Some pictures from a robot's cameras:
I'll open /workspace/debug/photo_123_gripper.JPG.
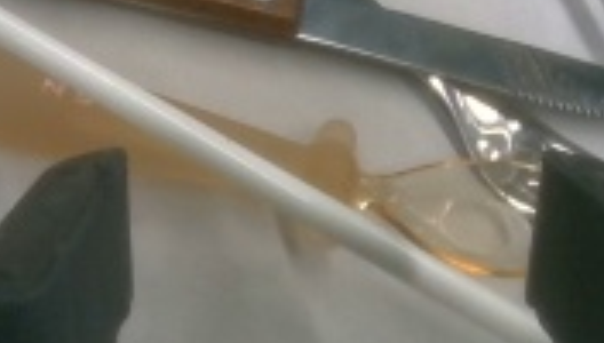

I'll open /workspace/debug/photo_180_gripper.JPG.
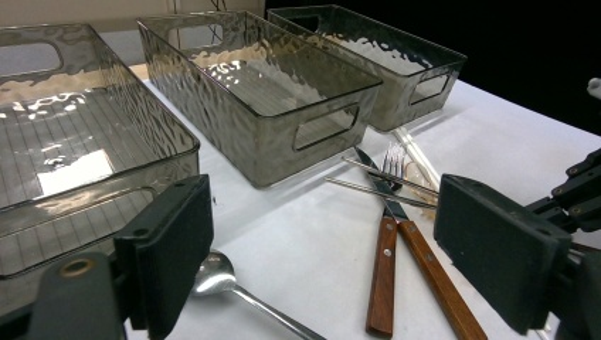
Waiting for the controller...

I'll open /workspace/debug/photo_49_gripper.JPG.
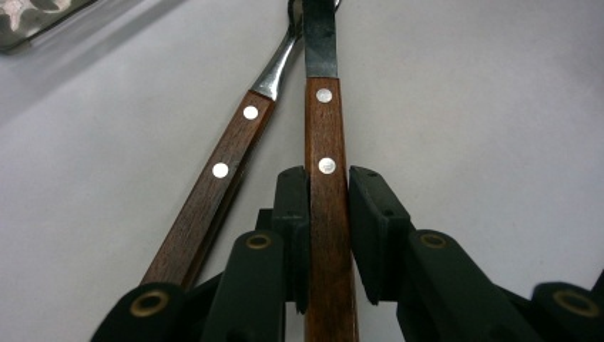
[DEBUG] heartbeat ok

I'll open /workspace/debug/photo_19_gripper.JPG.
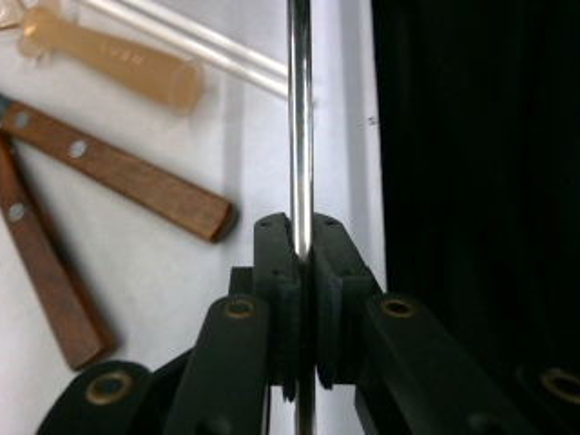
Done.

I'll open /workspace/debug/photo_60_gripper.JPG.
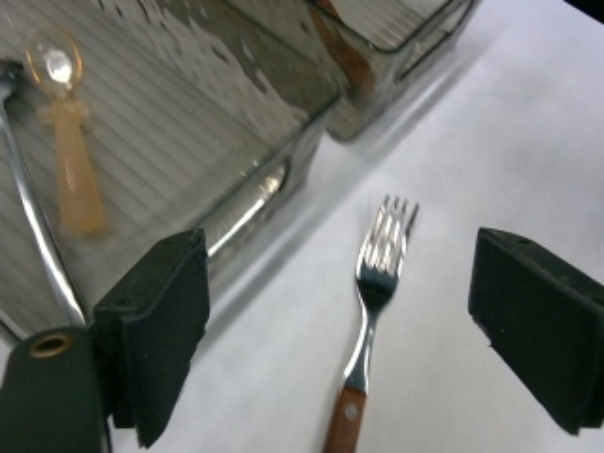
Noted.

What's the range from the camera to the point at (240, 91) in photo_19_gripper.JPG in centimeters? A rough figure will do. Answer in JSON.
{"result_cm": 15}
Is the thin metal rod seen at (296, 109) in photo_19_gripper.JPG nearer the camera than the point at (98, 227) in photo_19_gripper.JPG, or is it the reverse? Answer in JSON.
{"result": "thin metal rod seen at (296, 109) in photo_19_gripper.JPG"}
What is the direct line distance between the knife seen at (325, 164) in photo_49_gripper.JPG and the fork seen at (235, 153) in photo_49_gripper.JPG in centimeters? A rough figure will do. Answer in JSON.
{"result_cm": 3}
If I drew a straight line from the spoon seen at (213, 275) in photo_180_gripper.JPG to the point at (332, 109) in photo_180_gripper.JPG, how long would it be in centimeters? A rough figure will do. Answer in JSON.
{"result_cm": 17}
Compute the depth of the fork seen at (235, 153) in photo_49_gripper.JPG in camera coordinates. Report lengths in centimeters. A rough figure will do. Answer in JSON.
{"result_cm": 10}
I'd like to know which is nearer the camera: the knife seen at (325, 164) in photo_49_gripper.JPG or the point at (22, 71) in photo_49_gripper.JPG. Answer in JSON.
{"result": "knife seen at (325, 164) in photo_49_gripper.JPG"}
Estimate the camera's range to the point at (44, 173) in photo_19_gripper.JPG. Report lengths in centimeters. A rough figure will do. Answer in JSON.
{"result_cm": 15}
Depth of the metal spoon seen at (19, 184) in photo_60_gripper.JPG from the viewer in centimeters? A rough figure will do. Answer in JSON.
{"result_cm": 21}
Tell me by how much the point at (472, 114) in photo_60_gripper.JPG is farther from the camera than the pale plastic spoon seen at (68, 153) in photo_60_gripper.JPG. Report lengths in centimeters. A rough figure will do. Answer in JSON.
{"result_cm": 8}
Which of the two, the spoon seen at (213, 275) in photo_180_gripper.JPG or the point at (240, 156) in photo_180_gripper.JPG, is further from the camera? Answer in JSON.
{"result": "point at (240, 156) in photo_180_gripper.JPG"}
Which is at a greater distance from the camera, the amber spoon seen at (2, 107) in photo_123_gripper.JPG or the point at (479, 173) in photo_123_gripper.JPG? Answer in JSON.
{"result": "point at (479, 173) in photo_123_gripper.JPG"}
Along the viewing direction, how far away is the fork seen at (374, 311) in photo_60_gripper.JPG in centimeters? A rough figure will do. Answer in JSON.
{"result_cm": 22}
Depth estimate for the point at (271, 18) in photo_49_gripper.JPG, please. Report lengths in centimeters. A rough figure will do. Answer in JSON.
{"result_cm": 15}
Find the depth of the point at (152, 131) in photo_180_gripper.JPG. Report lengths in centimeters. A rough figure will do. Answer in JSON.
{"result_cm": 27}
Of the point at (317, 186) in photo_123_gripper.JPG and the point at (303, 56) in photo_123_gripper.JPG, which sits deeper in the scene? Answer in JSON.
{"result": "point at (303, 56) in photo_123_gripper.JPG"}
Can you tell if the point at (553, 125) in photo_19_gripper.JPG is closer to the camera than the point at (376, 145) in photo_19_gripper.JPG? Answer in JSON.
{"result": false}
